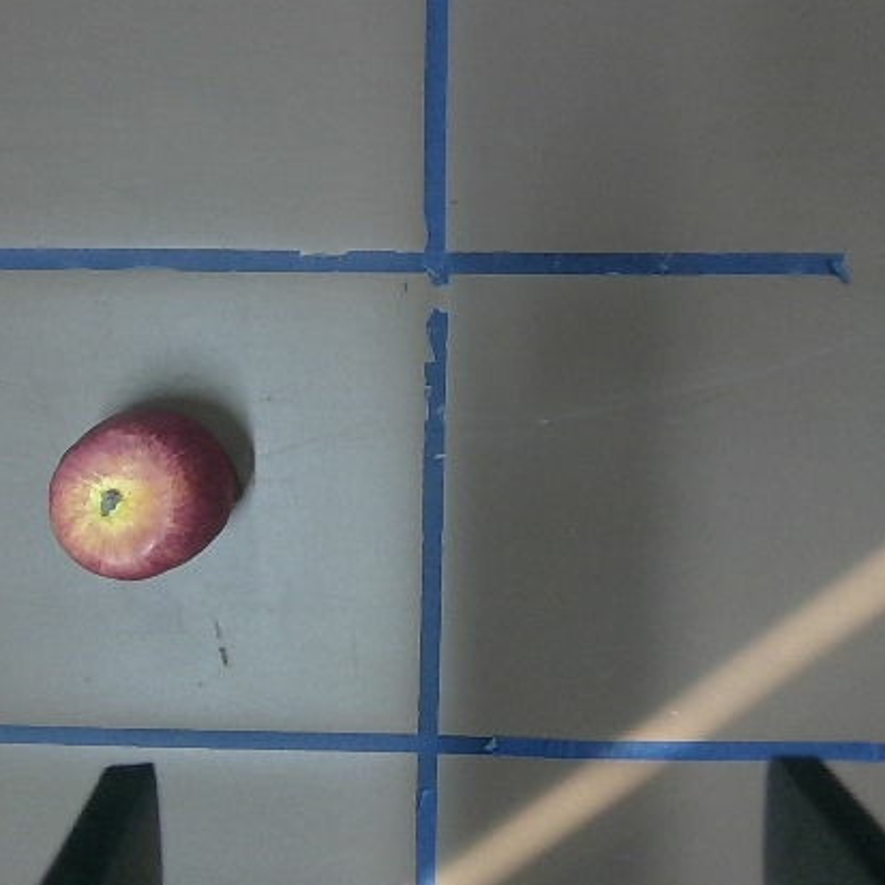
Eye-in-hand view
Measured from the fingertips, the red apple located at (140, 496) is 286 millimeters away.
